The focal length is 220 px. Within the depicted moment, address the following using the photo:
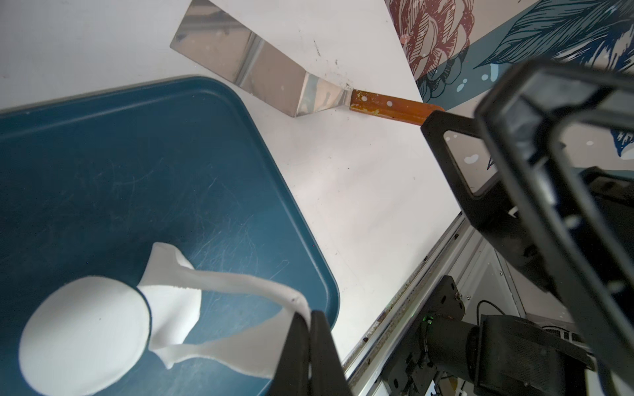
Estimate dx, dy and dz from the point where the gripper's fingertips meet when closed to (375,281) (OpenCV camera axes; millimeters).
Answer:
(84, 61, 203)

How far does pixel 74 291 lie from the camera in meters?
0.145

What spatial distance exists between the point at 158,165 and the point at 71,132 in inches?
2.17

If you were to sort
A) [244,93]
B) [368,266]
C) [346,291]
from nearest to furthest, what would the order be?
[244,93] < [346,291] < [368,266]

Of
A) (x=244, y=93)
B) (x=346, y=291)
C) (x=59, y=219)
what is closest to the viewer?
(x=59, y=219)

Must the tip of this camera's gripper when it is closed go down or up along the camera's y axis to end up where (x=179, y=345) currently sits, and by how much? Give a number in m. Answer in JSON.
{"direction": "down", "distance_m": 0.058}

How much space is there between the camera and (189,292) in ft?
0.582

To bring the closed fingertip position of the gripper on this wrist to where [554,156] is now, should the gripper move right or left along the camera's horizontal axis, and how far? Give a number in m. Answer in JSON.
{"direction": "right", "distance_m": 0.056}

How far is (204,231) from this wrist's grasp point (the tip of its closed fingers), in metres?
0.137

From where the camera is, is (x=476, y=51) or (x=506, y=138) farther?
(x=476, y=51)

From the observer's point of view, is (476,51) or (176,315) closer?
(176,315)

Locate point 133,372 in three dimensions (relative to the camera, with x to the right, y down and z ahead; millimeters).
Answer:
(-124, 117, 154)

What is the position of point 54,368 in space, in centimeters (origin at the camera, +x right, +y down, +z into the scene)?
(-15.7, 10.0, 13.5)

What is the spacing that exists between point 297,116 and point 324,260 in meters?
0.162

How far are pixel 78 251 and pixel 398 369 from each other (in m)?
0.341

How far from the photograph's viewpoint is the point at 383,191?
1.098 ft

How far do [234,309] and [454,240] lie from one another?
0.415 m

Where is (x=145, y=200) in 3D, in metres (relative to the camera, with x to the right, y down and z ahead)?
(-0.131, 0.005, 0.174)

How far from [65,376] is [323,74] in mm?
352

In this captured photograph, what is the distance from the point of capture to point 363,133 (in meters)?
0.331

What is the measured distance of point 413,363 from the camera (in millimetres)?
293

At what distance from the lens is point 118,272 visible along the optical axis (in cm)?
15.9

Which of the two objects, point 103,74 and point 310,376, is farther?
point 103,74

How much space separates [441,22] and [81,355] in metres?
0.638

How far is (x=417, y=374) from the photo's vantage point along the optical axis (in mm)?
291

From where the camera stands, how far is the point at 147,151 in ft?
0.593

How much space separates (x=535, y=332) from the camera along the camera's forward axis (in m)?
0.226
